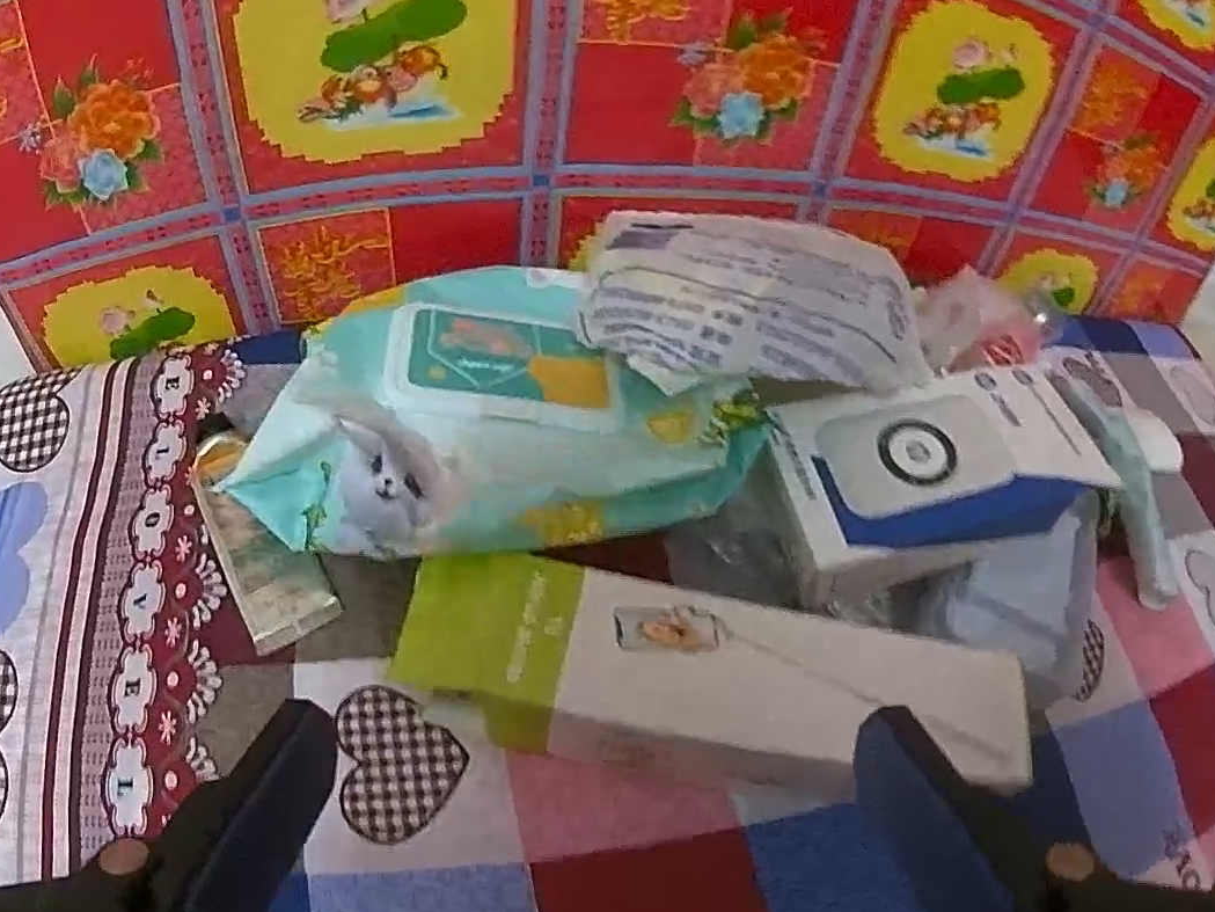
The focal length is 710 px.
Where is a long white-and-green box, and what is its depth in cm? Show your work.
Position in the image: (710, 683)
Opposite edges: (697, 773), (731, 598)
Apparent size = sqrt((731 - 697)^2 + (773 - 598)^2) = 178 px
Actual size: about 5.8 cm
Depth = focal length * actual size / apparent size = 710 * 5.8 / 178 = 23.1 cm
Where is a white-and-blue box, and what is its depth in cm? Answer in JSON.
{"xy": [919, 476], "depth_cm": 24.8}
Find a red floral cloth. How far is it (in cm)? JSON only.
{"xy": [620, 13], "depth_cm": 24.2}
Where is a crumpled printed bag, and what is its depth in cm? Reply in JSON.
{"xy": [745, 303], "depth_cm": 24.2}
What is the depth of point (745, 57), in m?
0.267
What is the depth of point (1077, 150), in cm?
31.9
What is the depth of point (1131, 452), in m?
0.276
